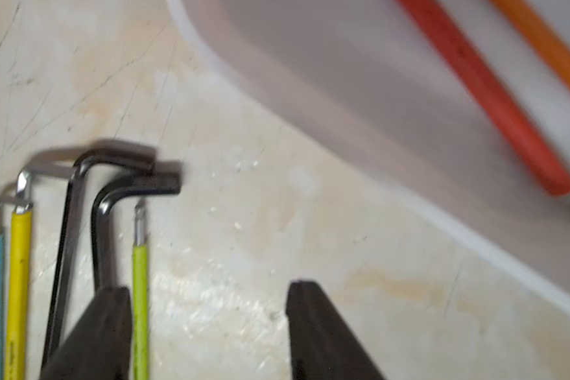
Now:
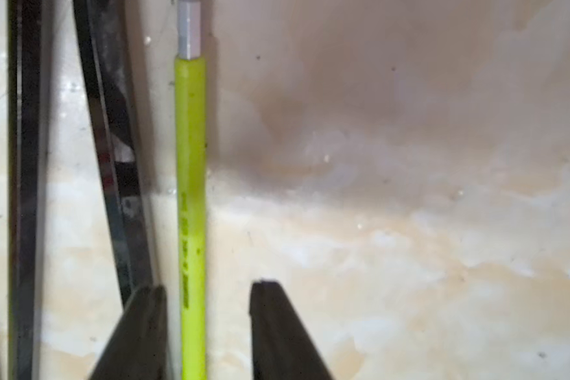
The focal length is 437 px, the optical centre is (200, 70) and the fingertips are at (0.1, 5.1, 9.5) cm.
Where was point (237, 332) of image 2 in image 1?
out of view
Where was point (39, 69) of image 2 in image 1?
[71, 250]
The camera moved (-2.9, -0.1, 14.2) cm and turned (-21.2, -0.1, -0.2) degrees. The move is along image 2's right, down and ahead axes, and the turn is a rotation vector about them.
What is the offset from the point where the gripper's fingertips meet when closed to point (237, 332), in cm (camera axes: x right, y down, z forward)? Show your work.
Same point in image 1: out of view, so can't triangulate
Estimated depth ~ 13.5 cm
Right of the camera ~ 1.1 cm
Down from the camera ~ 7.5 cm
From the fingertips = (right, down, depth) - fingertips = (1.1, 7.5, 13.5) - (0.1, 5.1, 9.5) = (1.0, 2.4, 4.0) cm
Between the fingers? no
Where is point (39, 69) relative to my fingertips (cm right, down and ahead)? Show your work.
Same point in image 1: (71, 250)
Lens distortion: small
Without the rotation = (71, 250) rotated by (21.2, 0.1, 0.2) degrees = (81, 79)
Parallax in x = 81 - 39 = 42 px
Pixels from centre = 81 - 200 = -119 px
Depth = (focal length * move right - pixels from centre * move ahead) / parallax = (437 * (-2.9) - (-119) * 14.2) / 42 = (-1267.3 - (-1689.8)) / 42 = 422.5 / 42 = 10.1 cm
Right of the camera = (x - centre x) * depth / focal length = (39 - 200) * 10.1 / 437 = -3.7 cm
Down from the camera = (y - centre y) * depth / focal length = (69 - 70) * 10.1 / 437 = 0.0 cm
From the fingertips = (right, down, depth) - fingertips = (-3.7, 0.0, 10.1) - (0.1, 5.1, 9.5) = (-3.8, -5.1, 0.6) cm
Between the fingers? no
